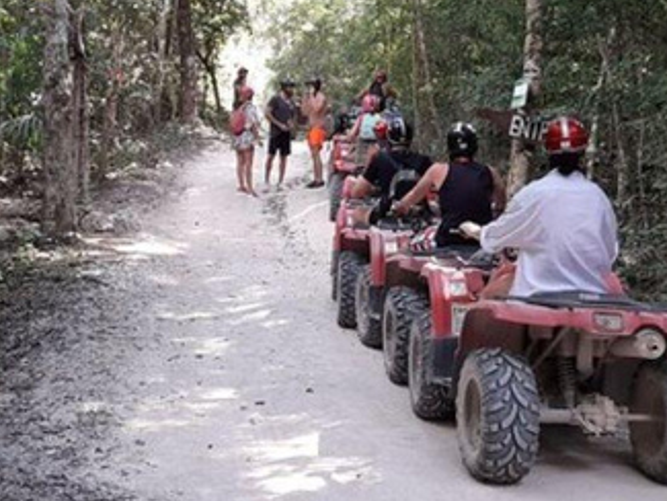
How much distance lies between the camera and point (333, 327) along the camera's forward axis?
9.38 metres

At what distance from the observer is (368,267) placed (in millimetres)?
9035

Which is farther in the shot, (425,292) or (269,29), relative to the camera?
(269,29)

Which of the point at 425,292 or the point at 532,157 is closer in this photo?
the point at 425,292

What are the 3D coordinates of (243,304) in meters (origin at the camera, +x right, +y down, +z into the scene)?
(-0.90, 0.53, 10.14)

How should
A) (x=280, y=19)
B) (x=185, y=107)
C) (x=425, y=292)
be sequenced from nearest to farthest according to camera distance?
(x=425, y=292) → (x=185, y=107) → (x=280, y=19)

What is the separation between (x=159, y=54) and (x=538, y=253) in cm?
1913

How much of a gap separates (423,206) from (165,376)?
3.08 m

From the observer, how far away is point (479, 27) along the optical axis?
16.3m

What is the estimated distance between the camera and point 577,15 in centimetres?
1045

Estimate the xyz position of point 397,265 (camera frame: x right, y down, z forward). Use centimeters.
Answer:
(46, 11, 775)

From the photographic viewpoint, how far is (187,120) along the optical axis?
3163 centimetres

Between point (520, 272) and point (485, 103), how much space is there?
9010mm

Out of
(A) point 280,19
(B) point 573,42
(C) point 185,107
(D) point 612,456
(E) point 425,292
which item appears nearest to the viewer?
(D) point 612,456

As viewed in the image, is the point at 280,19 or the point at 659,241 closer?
the point at 659,241

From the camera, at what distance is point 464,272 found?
257 inches

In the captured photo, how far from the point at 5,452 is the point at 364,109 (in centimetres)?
1130

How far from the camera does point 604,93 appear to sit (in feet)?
34.5

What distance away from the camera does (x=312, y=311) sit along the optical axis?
1001cm

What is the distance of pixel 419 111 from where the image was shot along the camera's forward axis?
835 inches

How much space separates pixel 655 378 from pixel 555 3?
5.94m

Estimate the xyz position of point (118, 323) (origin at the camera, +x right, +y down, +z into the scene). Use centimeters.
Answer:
(-194, 66, 913)

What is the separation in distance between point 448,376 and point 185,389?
2.02 metres
